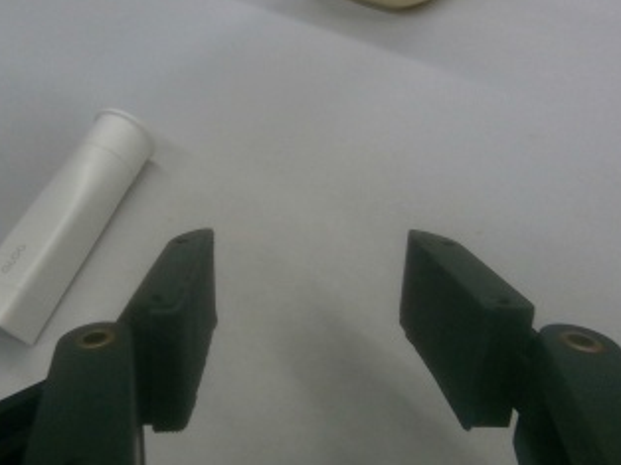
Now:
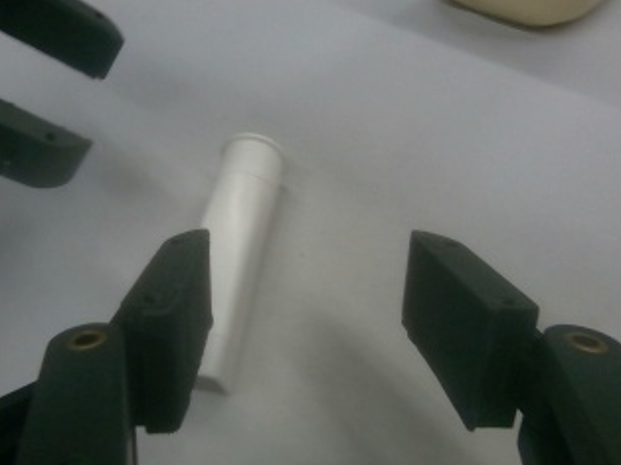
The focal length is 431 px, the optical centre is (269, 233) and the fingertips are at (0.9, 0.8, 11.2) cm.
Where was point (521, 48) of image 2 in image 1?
[386, 29]
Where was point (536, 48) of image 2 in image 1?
[399, 29]
